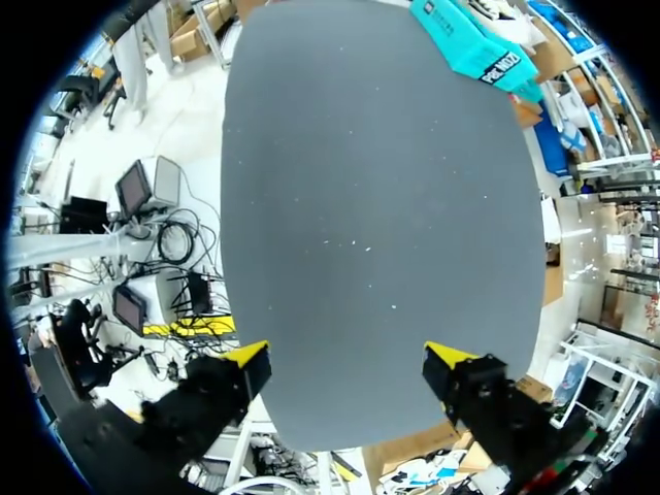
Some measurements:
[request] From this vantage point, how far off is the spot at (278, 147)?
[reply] 28.4 centimetres
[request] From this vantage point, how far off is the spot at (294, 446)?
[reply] 32.9 centimetres
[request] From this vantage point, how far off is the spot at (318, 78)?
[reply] 27.9 centimetres
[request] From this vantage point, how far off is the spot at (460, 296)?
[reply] 34.2 centimetres
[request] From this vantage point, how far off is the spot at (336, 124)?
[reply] 29.1 centimetres
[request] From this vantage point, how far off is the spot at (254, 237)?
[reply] 29.2 centimetres
